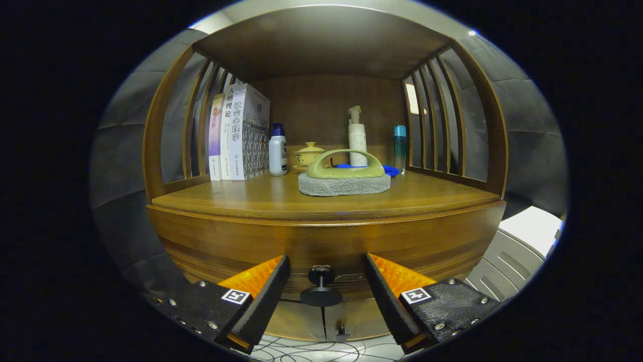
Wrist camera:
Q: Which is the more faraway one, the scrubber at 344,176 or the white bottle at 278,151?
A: the white bottle
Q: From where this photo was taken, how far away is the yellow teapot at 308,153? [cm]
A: around 35.0 cm
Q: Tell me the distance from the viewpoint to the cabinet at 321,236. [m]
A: around 0.136 m
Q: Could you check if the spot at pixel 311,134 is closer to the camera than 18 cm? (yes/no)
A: no
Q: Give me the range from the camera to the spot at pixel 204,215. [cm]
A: around 13.7 cm
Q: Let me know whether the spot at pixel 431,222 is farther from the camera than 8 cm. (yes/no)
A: yes
